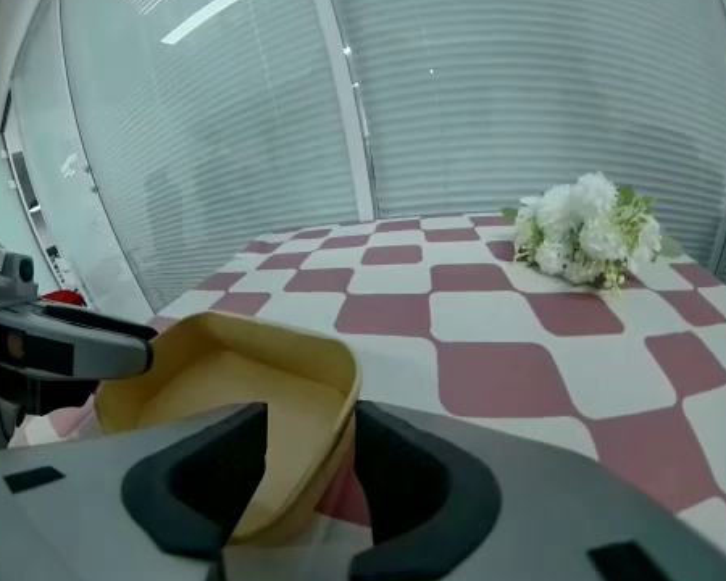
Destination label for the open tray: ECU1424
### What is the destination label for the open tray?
ECU1424

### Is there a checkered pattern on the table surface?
Yes, there is.

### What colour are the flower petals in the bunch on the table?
White

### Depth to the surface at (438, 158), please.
about 18.4 inches

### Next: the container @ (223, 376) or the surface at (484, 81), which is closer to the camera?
the container @ (223, 376)

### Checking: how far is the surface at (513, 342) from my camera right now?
about 7.2 inches

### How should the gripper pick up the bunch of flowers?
Grip it gently near the base so the petals and leaves aren't crushed.

